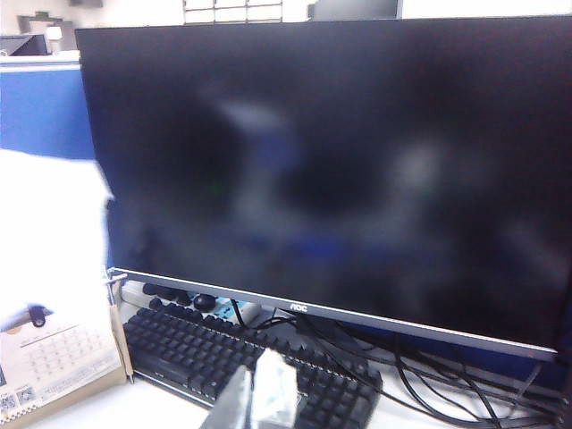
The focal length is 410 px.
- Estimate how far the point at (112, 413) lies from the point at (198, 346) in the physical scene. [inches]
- 5.5 in
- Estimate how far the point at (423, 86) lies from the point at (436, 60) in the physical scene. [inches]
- 1.0 in
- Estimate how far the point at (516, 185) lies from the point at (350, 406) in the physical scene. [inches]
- 12.7 in
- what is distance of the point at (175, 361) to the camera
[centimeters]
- 59.8 cm
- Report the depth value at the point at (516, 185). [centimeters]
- 41.5 cm
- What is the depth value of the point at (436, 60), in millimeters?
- 402 mm
